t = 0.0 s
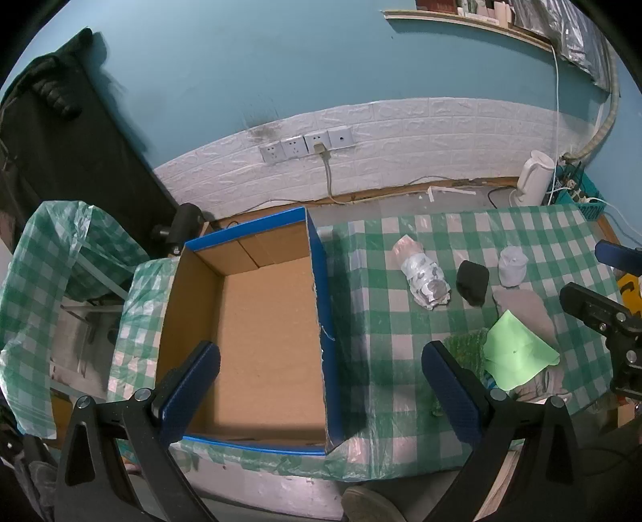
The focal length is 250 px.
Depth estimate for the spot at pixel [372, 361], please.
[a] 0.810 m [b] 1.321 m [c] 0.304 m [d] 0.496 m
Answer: [c]
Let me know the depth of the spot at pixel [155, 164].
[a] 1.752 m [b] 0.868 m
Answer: [b]
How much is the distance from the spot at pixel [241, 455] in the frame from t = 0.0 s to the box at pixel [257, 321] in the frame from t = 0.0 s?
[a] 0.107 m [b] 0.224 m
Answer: [b]
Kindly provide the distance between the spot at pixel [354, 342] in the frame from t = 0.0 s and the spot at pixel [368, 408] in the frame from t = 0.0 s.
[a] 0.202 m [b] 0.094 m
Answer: [b]
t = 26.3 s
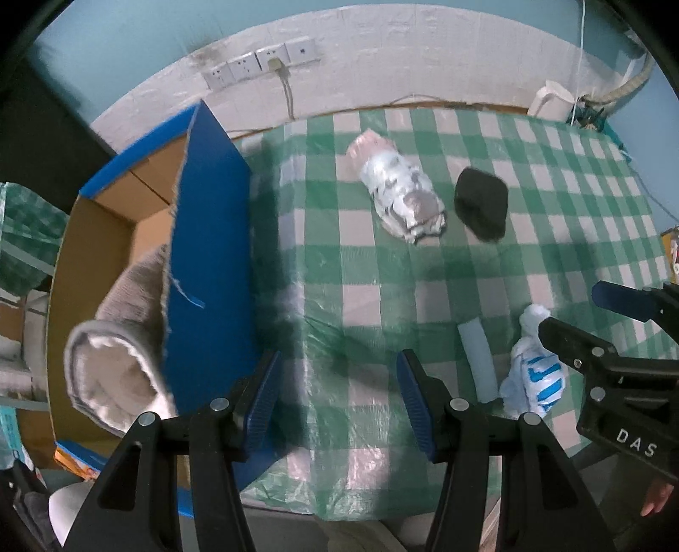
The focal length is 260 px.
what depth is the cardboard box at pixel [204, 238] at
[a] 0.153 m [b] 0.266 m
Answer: [a]
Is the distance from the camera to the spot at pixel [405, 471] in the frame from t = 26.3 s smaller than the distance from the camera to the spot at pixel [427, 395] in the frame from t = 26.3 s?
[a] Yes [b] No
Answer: [b]
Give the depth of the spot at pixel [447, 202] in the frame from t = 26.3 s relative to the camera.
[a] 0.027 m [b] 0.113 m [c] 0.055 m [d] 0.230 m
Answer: [d]
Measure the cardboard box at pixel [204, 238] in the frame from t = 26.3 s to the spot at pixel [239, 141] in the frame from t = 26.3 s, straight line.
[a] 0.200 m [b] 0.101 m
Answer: [a]
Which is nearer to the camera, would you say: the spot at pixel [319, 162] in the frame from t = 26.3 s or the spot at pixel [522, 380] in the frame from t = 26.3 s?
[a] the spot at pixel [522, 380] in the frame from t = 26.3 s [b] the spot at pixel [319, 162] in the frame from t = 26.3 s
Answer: [a]
